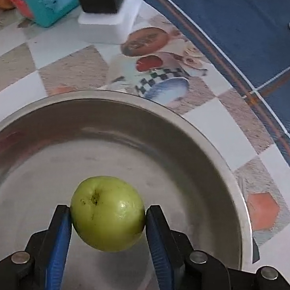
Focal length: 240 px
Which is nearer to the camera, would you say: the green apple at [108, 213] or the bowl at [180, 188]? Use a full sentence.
The nearer to the camera, of the green apple at [108, 213] and the bowl at [180, 188], is the green apple.
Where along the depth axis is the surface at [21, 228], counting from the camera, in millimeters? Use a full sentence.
The camera sees the surface at [21, 228] at a depth of 172 mm.
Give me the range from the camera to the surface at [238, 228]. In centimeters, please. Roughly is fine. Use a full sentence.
Looking through the camera, the surface at [238, 228] is about 13 cm away.
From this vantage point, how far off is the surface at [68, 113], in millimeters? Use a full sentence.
From the lens, the surface at [68, 113] is about 183 mm away.
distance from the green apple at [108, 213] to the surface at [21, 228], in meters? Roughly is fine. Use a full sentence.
Taking depth into account, the green apple at [108, 213] and the surface at [21, 228] are 0.11 m apart.
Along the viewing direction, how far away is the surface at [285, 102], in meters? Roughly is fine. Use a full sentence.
The surface at [285, 102] sits 0.20 m from the camera.
